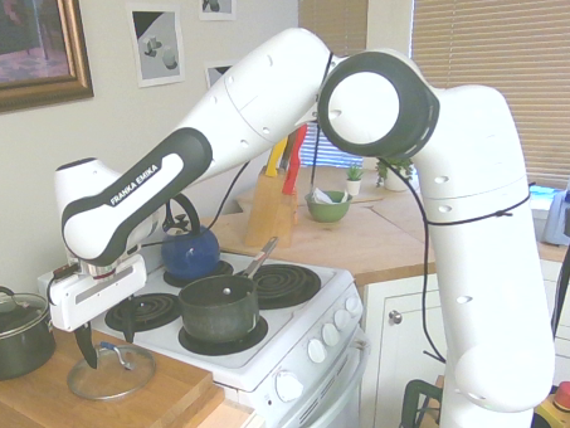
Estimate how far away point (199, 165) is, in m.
0.620
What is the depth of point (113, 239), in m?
0.677
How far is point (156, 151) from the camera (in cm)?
62.7
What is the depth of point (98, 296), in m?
0.852
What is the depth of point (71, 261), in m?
0.821
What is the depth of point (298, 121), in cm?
62.0
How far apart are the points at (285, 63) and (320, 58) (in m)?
0.040
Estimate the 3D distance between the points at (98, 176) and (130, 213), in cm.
14.7
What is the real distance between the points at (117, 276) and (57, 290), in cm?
12.4
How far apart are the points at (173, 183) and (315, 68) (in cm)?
21.3
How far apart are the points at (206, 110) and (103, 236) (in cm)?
21.2
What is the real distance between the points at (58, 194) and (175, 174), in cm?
24.7
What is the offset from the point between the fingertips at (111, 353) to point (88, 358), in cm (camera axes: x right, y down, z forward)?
-3.1, 0.2, -4.2
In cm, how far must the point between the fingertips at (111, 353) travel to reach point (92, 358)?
5.5
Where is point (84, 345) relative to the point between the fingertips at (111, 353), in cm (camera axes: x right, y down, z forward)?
-3.3, -2.3, -5.9
